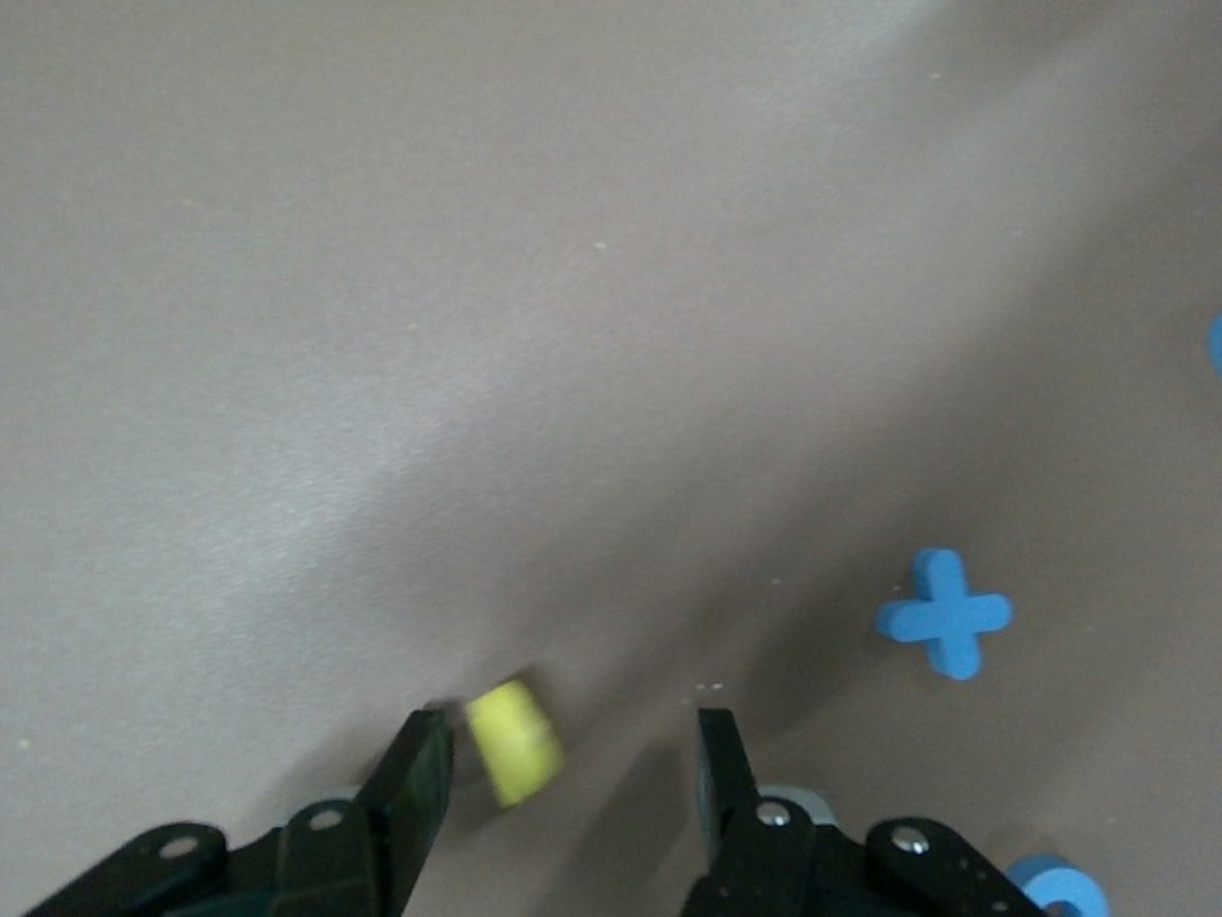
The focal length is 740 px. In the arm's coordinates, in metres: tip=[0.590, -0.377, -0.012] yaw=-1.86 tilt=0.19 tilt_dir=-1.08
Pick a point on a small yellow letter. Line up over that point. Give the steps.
Small yellow letter: pixel (512, 740)
Spot straight below the gripper: (570, 746)
Gap right in the image ~ -0.013 m
Gap up in the image ~ 0.005 m
Image right, in the arm's axes = (cos(yaw), sin(yaw)) = (cos(-1.86), sin(-1.86)) = (-0.285, -0.958)
Image up, in the arm's axes = (-sin(yaw), cos(yaw)) = (0.958, -0.285)
Move = gap right * image right + gap up * image up = -0.013 * (-0.285, -0.958) + 0.005 * (0.958, -0.285) = (0.008, 0.011) m
New position = tip + move = (0.590, -0.377) + (0.008, 0.011) = (0.598, -0.366) m
Length of the move = sqrt(0.008**2 + 0.011**2) = 0.014 m
Lined up already (within 0.02 m)? 0.014 < 0.02, so yes
